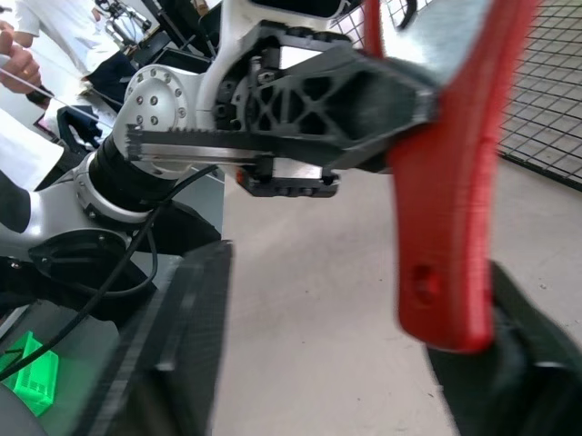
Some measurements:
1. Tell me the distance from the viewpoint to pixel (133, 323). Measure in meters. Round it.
0.07 meters
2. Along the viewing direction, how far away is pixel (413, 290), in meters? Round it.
0.07 meters
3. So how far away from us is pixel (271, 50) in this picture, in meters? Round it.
0.12 meters
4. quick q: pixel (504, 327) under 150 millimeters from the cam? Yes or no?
yes
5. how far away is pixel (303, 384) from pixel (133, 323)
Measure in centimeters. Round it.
17 centimeters
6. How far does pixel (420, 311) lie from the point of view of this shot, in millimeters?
64 millimeters
